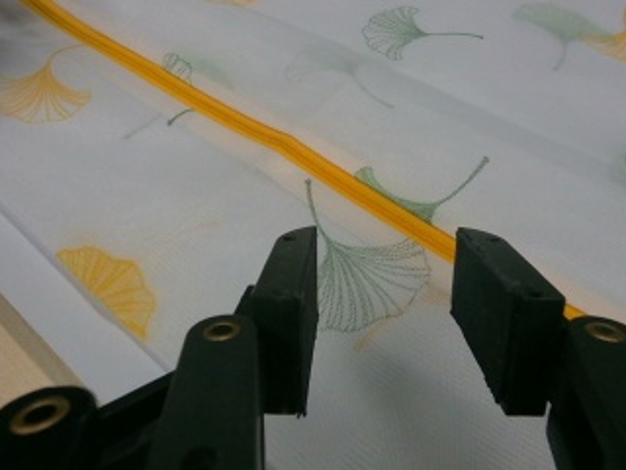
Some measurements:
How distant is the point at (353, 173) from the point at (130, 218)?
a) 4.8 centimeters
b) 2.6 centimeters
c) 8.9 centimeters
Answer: c
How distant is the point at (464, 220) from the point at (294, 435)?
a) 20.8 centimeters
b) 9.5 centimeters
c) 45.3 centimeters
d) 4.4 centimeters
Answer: b
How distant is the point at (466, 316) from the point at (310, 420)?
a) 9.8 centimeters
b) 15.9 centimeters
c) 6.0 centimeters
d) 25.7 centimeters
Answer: c
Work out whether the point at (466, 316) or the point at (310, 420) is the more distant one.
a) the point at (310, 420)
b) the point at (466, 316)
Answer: a
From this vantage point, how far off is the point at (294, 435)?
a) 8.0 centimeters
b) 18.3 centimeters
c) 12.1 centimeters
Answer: c
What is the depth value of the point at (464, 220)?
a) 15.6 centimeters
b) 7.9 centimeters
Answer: a
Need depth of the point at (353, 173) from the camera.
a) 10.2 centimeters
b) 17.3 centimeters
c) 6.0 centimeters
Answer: b
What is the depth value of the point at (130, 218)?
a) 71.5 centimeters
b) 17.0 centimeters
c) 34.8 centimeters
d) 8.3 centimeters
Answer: b
